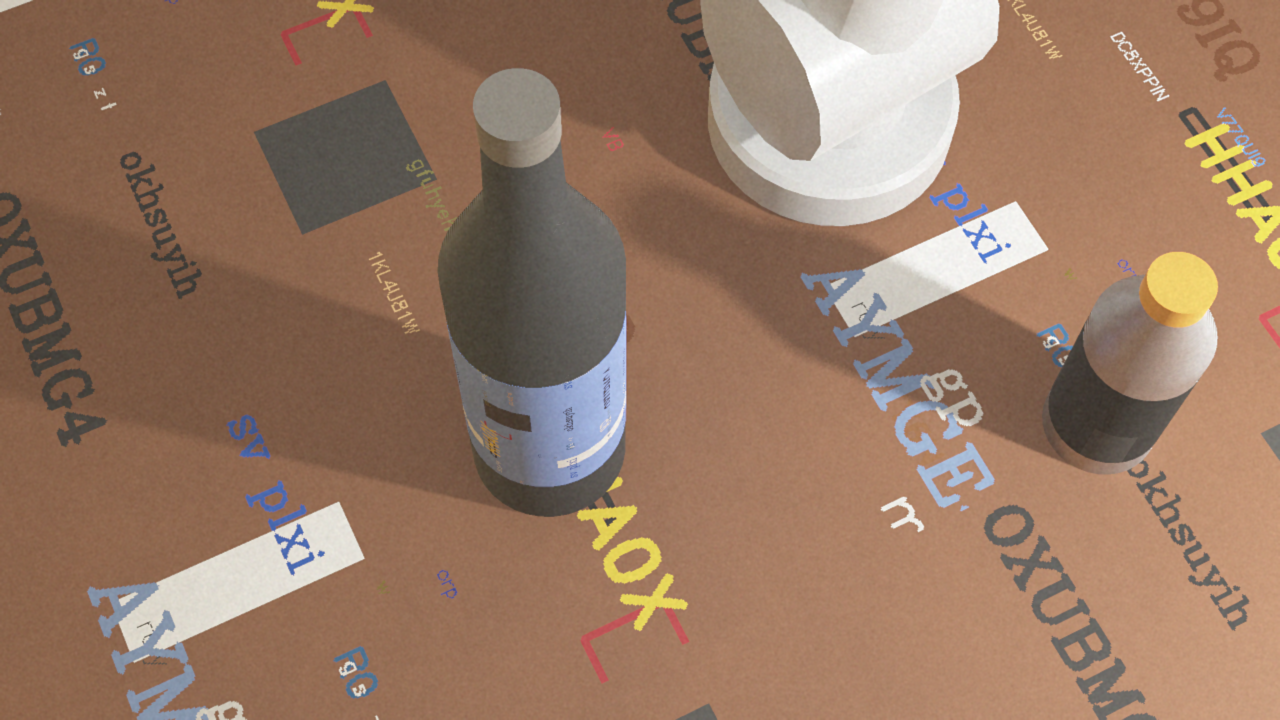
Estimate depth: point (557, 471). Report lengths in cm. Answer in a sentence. The depth is 81.7 centimetres.
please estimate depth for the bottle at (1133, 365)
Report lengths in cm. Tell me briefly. 78.4 centimetres or so.
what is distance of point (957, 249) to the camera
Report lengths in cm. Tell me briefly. 93.5 centimetres.
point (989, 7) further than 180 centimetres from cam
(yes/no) no
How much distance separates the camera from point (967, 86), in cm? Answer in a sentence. Its depth is about 97.9 centimetres.
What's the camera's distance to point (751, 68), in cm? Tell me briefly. Looks like 87.7 centimetres.
